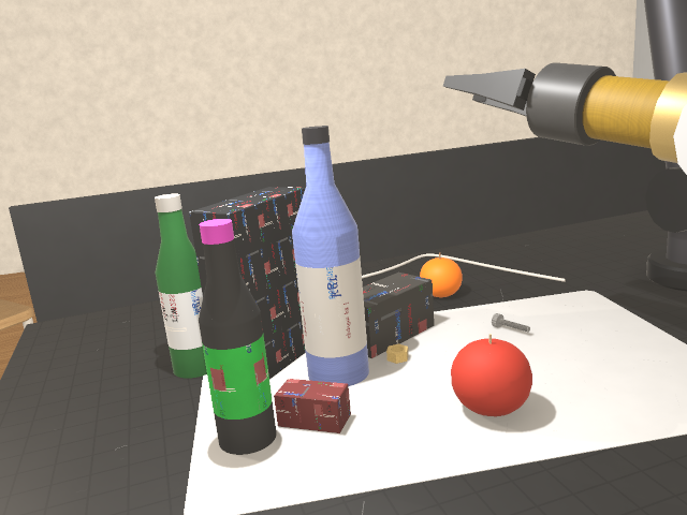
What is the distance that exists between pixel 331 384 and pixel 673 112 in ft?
1.345

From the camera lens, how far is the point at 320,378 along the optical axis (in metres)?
0.710

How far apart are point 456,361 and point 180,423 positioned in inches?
12.24

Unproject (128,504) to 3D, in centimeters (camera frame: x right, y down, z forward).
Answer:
(-19.4, 22.3, 53.8)

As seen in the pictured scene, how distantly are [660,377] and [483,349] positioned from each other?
0.226m

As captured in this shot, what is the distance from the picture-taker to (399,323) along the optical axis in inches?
31.54

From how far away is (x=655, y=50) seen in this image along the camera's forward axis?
0.895 m

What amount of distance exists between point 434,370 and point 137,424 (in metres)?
0.349

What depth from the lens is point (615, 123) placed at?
0.541 metres

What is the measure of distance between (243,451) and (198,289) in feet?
0.750

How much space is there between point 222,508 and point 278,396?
5.22 inches

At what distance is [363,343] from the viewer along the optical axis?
0.713 meters

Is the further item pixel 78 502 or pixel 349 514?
pixel 78 502

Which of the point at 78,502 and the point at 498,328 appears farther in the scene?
the point at 498,328

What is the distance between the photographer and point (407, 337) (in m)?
0.817

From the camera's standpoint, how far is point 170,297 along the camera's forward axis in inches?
28.94

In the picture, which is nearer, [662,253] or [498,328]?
[498,328]

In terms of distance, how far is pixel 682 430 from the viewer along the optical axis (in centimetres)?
57.2

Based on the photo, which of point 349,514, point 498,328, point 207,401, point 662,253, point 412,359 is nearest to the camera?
point 349,514

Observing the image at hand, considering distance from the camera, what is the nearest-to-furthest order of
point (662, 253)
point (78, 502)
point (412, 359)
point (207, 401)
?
point (78, 502) → point (207, 401) → point (412, 359) → point (662, 253)

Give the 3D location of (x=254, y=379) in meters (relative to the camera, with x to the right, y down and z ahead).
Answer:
(-0.086, 0.118, 0.580)

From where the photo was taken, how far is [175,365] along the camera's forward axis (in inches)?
30.23

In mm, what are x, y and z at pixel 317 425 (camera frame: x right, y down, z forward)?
(-27, 175, 621)
